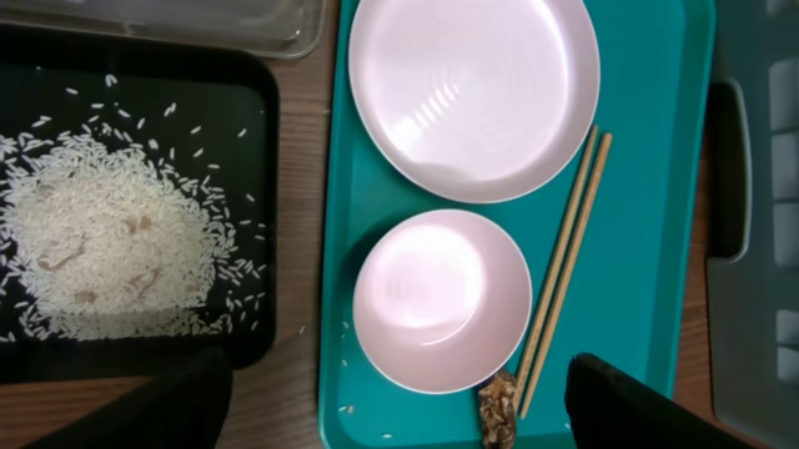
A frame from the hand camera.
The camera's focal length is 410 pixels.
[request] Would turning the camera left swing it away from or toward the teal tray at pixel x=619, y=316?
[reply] Away from.
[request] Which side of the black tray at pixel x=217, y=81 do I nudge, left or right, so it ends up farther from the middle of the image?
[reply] Right.
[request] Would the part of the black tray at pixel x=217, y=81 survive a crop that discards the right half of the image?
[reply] Yes.
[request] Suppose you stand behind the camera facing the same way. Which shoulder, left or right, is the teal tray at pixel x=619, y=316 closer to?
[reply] Right.
